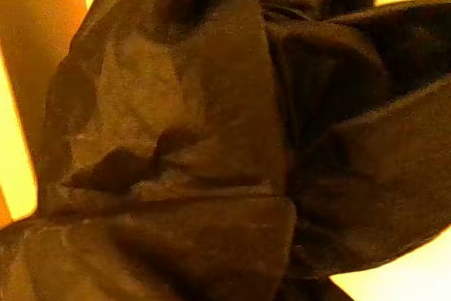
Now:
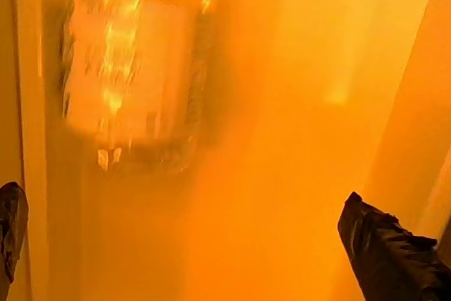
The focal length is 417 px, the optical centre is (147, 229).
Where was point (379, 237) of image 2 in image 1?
on the gripper
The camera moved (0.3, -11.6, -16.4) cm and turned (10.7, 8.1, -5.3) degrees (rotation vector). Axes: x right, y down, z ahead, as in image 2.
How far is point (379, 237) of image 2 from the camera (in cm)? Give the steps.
Match in image 1: it moves with the camera, so can't triangulate
Depth by eye ~ 10.4 cm
